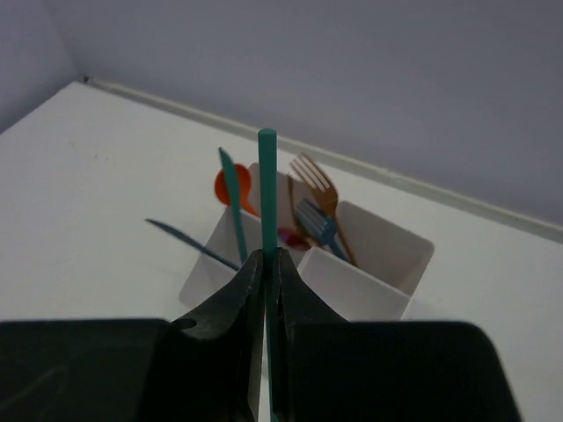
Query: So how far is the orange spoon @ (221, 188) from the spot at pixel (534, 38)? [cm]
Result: It comes to 33.7 centimeters.
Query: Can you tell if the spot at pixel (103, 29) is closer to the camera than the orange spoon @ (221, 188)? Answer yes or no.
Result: no
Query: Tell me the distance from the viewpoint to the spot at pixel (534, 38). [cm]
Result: Estimated at 33.5 centimeters.
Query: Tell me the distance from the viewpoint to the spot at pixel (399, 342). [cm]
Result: Close to 3.3 centimeters.
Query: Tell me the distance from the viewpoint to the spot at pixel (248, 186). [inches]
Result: About 13.6 inches.
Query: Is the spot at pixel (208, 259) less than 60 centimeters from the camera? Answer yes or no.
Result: yes
